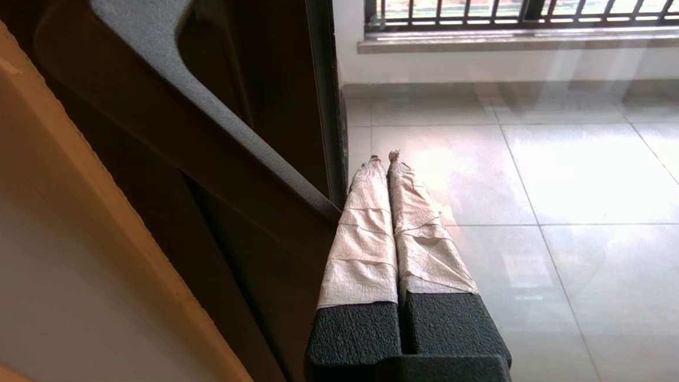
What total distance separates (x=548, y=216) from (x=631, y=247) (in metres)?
0.27

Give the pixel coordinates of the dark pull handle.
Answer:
(170, 106)

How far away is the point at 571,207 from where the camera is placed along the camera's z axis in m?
1.32

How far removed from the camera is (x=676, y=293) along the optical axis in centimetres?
112.7

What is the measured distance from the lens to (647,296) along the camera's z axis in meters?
1.13

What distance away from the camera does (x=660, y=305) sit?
1111 mm

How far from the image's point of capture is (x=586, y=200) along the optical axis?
134.0cm

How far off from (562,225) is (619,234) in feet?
0.60

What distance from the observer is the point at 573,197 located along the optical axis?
1.35 metres

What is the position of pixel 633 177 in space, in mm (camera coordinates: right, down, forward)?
(1116, -52, 1394)

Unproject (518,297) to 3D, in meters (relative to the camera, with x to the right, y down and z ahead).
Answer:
(0.541, 0.322, 1.126)

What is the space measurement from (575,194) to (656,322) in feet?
1.53

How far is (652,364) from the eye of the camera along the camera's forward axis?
1.02m

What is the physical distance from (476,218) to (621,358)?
1.850 ft

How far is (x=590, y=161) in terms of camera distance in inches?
56.73
